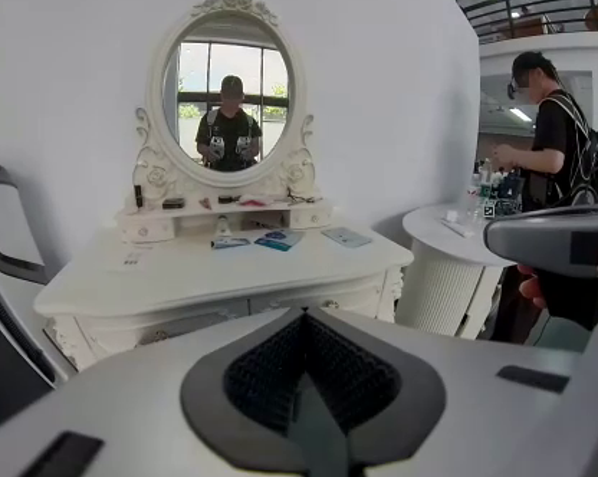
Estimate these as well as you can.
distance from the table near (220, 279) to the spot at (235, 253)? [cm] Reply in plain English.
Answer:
The 3D distance between the table near (220, 279) and the spot at (235, 253) comes to 12.2 cm.
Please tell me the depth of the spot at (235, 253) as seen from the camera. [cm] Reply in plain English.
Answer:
The spot at (235, 253) sits 58.2 cm from the camera.
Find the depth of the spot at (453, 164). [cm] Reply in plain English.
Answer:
The estimated depth of the spot at (453, 164) from the camera is 119.5 cm.
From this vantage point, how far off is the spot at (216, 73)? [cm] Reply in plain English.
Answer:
The range from the camera to the spot at (216, 73) is 57.9 cm.
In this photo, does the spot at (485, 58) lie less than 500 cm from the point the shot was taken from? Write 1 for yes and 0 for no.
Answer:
1
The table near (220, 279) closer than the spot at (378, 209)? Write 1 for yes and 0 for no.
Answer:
1
